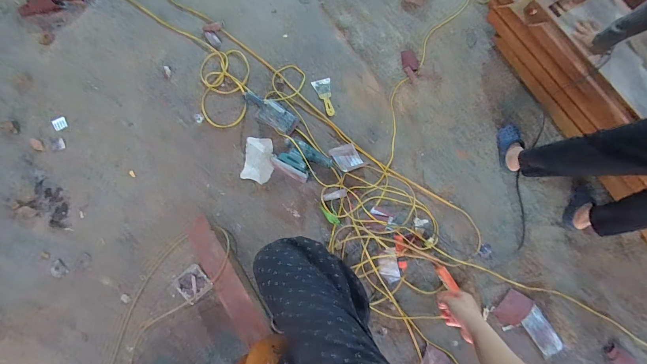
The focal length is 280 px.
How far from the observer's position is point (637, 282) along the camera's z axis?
1132 millimetres

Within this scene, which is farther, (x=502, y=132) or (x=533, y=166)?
(x=502, y=132)

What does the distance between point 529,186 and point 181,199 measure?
1597mm

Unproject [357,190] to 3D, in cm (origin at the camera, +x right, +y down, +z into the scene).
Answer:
(15.5, 4.0, 126.1)

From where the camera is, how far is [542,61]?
1.18 meters

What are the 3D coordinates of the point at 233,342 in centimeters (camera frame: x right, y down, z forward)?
(-38.1, 67.6, 117.2)

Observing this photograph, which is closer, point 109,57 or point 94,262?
point 94,262

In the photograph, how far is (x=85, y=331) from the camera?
1.14 m

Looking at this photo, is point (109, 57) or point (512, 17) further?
point (109, 57)

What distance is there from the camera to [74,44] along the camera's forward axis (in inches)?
54.80

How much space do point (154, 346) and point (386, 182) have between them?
120.4 centimetres

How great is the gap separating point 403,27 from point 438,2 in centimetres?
23.8

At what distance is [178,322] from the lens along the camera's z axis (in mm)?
1166

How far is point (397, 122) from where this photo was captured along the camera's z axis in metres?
1.35

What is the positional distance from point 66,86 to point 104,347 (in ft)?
3.98

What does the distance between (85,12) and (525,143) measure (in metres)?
2.27

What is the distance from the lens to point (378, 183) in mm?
1269

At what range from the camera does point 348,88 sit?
1.36m

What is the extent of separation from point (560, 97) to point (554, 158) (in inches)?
13.41

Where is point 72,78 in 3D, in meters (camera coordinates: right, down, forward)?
(-1.225, -0.503, 1.353)

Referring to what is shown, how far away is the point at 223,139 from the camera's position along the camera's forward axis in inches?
52.47
